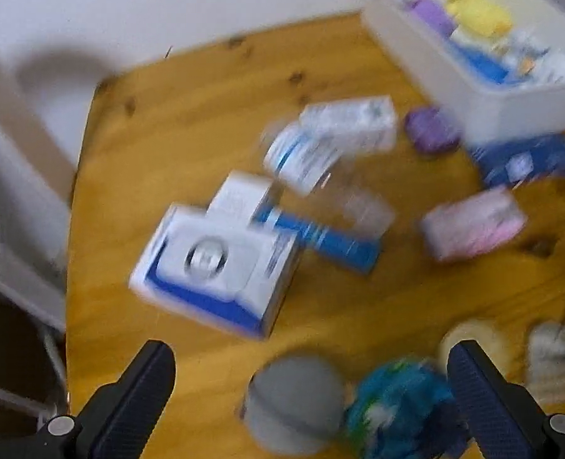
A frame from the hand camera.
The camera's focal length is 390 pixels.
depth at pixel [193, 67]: 49.5 cm
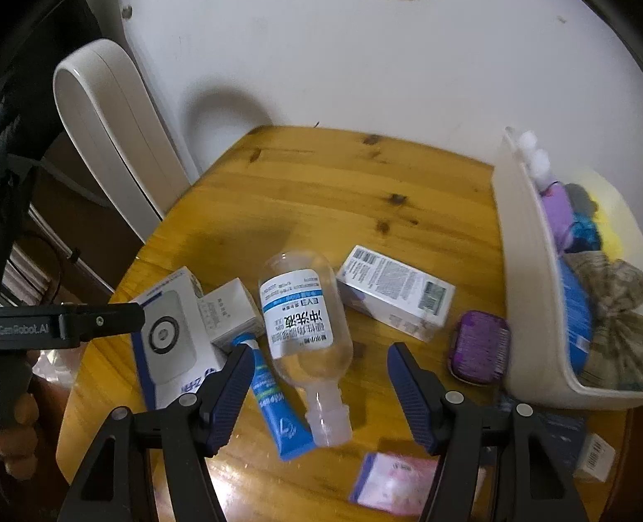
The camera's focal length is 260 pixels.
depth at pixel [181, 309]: 18.4 cm
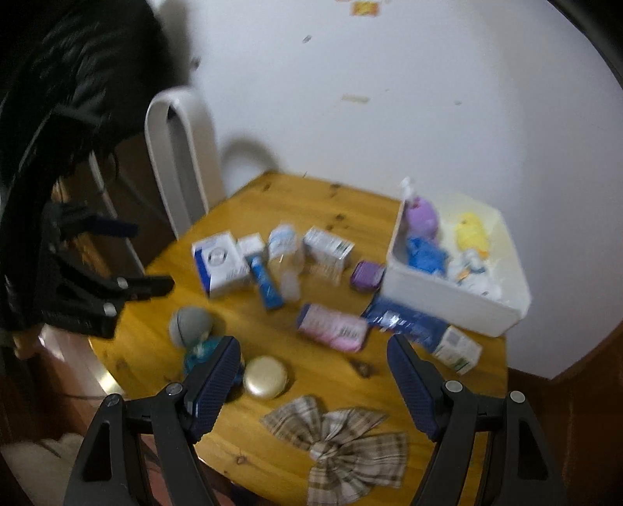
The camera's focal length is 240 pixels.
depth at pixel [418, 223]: 42.1 cm
